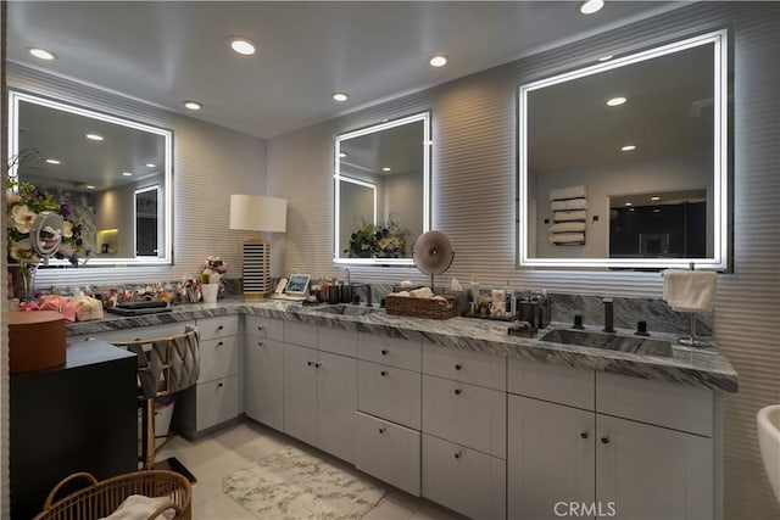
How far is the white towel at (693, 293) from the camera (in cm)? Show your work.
Endpoints: (662, 290), (716, 290)
Physical size ≈ 23.4 cm
Size in pixels = 716 - 662 = 54 px
Focal length ≈ 360 px
Depth = focal length · physical size / size in pixels = 360 · 23.4 / 54 = 156.0 cm
